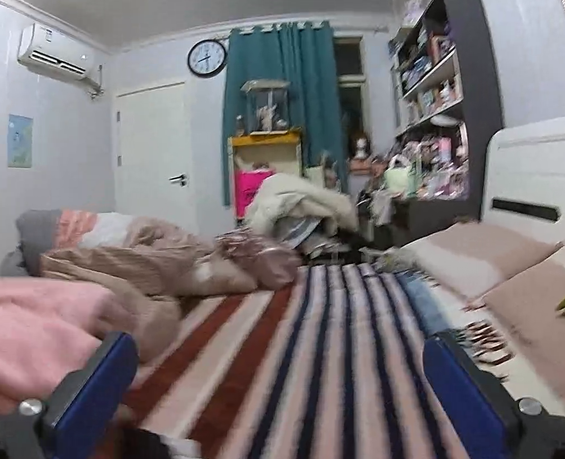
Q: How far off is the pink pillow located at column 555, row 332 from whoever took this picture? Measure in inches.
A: The depth is 20.9in.
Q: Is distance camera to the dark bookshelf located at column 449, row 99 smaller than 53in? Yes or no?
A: no
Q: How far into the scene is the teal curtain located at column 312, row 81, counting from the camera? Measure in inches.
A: It's 118.0in away.
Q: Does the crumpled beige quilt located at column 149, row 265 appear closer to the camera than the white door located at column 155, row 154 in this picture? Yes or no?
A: yes
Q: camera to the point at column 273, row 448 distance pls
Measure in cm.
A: I'd say 43.8cm.
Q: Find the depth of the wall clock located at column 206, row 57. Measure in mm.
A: Roughly 3181mm.
